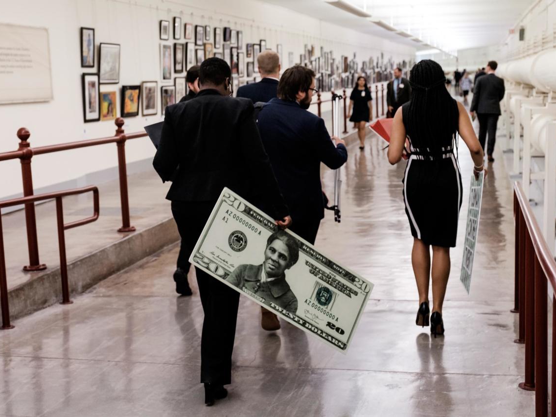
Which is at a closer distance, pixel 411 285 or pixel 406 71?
pixel 411 285

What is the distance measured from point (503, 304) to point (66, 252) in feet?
10.9

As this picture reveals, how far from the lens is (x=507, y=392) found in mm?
3760

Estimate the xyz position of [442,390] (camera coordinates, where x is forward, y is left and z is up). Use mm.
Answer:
(3823, -773, -858)

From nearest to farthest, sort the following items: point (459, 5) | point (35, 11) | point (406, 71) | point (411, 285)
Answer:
point (411, 285)
point (35, 11)
point (459, 5)
point (406, 71)

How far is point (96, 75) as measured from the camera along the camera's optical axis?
436 inches

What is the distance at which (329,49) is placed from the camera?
92.1 ft

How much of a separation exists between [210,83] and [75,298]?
9.00ft

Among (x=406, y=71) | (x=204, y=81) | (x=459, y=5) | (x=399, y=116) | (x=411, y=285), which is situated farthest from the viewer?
(x=406, y=71)

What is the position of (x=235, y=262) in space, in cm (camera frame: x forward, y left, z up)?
(371, 20, -25)

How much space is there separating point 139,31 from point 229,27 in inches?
178

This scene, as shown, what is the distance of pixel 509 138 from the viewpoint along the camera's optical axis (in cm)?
1546

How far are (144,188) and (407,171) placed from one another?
6.18 meters

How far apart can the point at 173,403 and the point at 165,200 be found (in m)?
5.77

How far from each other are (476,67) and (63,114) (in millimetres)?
70144

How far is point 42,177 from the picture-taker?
980cm

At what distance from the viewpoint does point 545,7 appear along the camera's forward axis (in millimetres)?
16503

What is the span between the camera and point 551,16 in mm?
14925

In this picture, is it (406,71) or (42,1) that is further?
(406,71)

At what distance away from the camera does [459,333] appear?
15.5 ft

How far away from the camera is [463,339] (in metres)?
4.61

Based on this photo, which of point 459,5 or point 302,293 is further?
point 459,5

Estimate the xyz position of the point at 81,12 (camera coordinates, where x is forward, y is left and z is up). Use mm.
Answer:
(10686, 2592, 2573)
